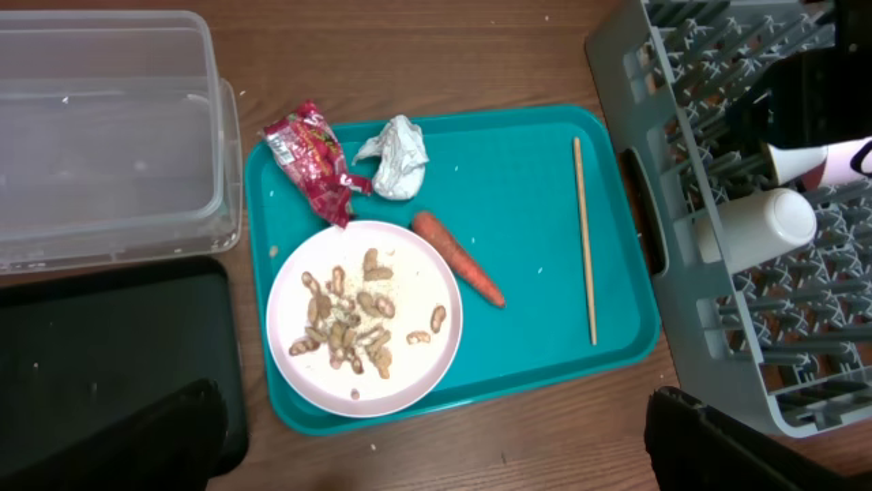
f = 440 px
- How much reach is still needed along the approach axis to get level with the teal tray at (530, 340)? Use a full sentence.
- Only counting the approach direction, the teal tray at (530, 340) is forward of the fingertip plane by 12.1 inches.
- Left or right of the gripper: the teal tray at (530, 340)? Use a full sentence.
- Compared with the jaws, the teal tray at (530, 340) is off to the right.
